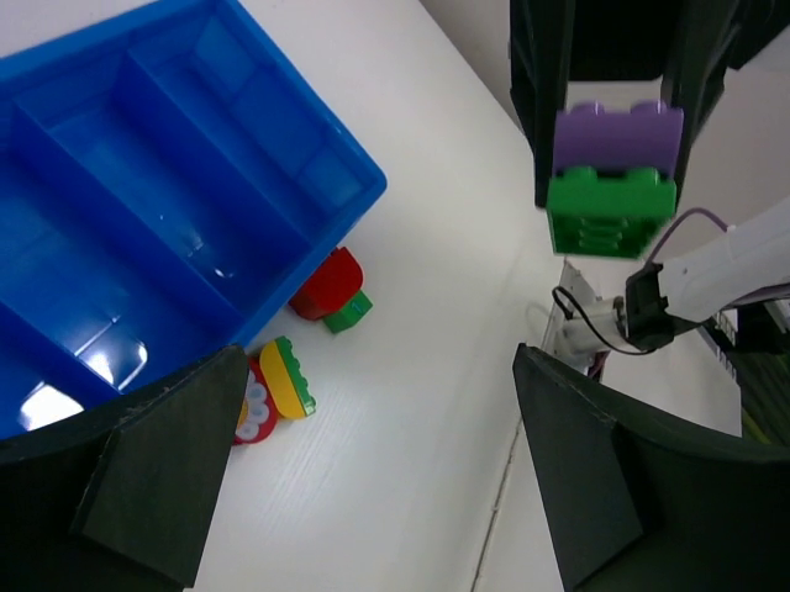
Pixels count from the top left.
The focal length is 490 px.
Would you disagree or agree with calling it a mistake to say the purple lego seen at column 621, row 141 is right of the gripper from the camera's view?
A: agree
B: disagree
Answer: B
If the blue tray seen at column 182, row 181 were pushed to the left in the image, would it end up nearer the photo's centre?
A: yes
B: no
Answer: B
